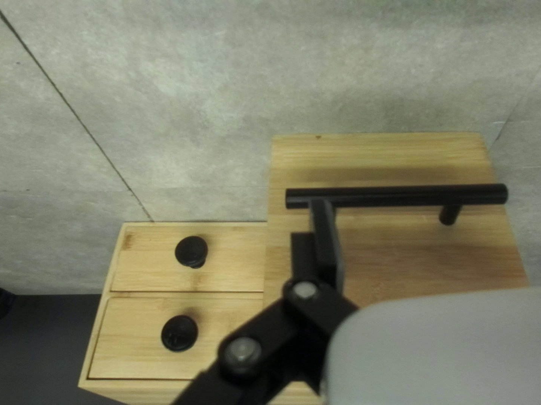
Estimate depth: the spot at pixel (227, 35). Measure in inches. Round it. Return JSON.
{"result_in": 9}

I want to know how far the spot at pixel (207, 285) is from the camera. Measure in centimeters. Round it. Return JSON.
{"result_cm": 39}

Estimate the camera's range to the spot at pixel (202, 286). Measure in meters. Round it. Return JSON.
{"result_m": 0.39}

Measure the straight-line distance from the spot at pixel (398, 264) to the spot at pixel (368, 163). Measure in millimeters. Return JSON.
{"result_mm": 77}

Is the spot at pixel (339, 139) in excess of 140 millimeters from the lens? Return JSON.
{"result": true}

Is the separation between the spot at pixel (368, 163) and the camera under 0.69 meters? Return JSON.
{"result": true}

